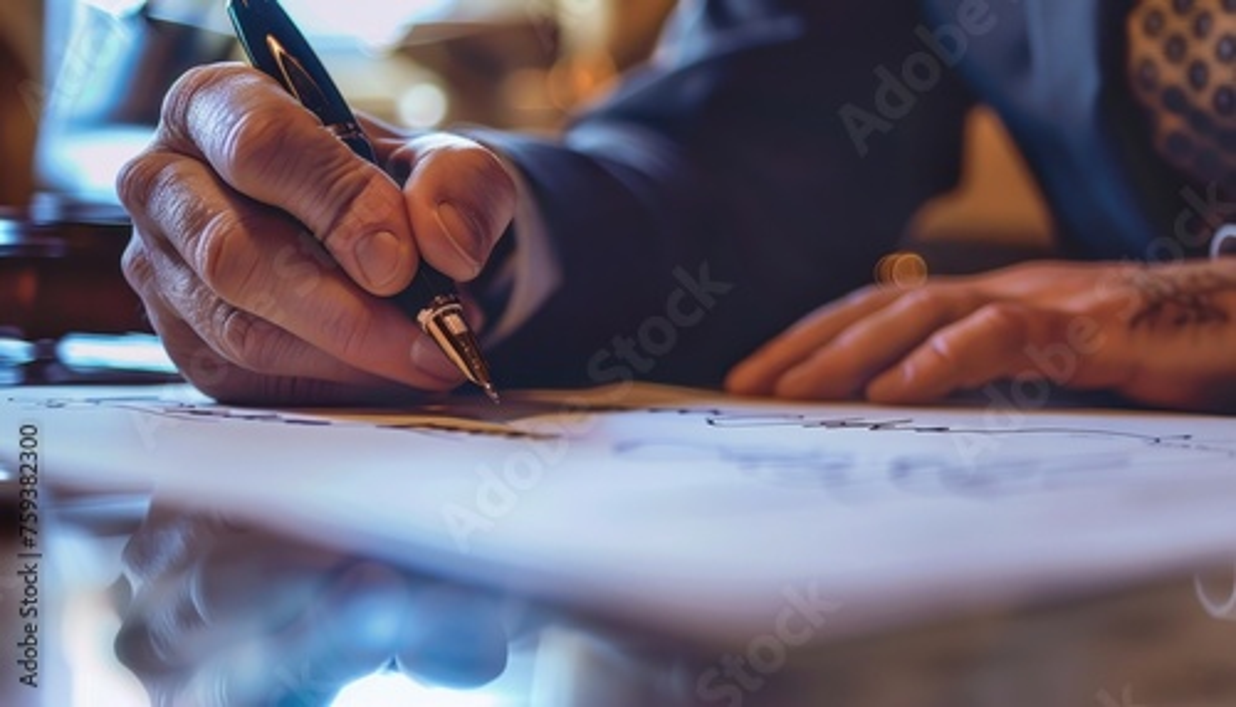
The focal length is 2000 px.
(1) How far into the scene is the point at column 218, row 394, counting from the camera? (in metres) Answer in a sentence.
Solution: The point at column 218, row 394 is at a depth of 0.538 m.
(2) Of the point at column 119, row 601 and the point at column 218, row 243, which one is farther from the camera? Answer in a sentence.
Solution: Out of the point at column 218, row 243 and the point at column 119, row 601, the one further from the camera is the point at column 218, row 243.
(3) I want to know how far the point at column 218, row 394 is from the point at column 119, row 601. (in metres) Answer in a sentence.
Solution: The real-world distance between the point at column 218, row 394 and the point at column 119, row 601 is approximately 0.172 m.
(4) Give me the range from the camera to the pen clip. (in metres) Answer in a sentence.
Solution: Along the camera's viewing axis, the pen clip is 0.503 m out.
